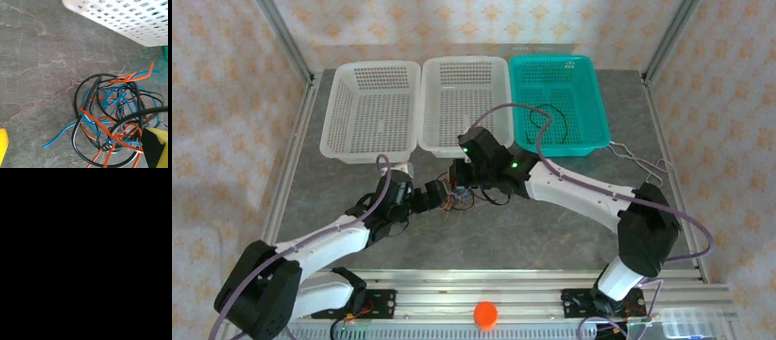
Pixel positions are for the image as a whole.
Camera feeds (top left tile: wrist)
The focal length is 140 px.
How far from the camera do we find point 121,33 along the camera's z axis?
0.22 m

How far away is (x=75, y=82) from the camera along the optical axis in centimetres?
16.8

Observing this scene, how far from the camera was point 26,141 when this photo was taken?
0.12 meters

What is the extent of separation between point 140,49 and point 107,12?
135mm

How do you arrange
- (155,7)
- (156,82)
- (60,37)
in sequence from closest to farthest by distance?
(155,7) → (60,37) → (156,82)

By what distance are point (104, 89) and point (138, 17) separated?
94mm

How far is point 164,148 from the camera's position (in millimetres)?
74

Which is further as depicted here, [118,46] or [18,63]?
[118,46]

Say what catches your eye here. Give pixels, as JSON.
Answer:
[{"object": "knot", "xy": [115, 119]}]

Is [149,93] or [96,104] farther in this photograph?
[149,93]

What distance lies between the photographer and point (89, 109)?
17.4cm

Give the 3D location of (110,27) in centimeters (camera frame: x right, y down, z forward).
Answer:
(3.9, -8.3, 20.6)

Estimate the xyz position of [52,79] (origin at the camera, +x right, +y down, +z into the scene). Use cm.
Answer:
(-3.5, -0.5, 15.0)

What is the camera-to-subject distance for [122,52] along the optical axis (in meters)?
0.24

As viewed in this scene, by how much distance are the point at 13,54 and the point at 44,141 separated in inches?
3.63

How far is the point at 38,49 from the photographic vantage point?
145 mm

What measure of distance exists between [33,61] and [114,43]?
5.50 inches

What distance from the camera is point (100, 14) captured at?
0.17 m
